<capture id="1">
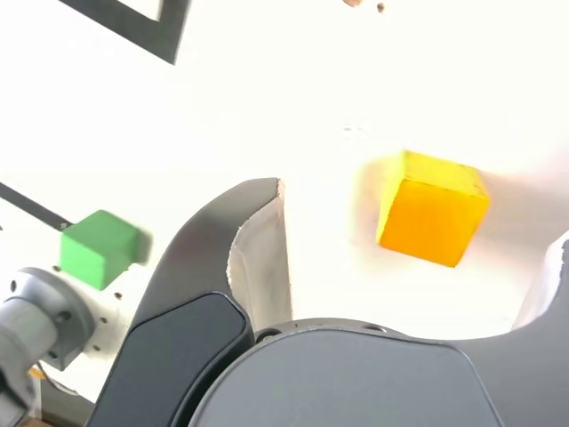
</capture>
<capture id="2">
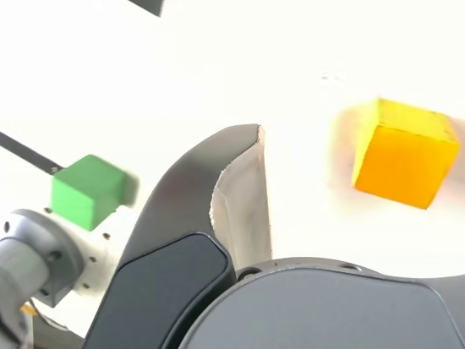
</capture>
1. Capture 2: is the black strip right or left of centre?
Left.
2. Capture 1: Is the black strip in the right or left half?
Left.
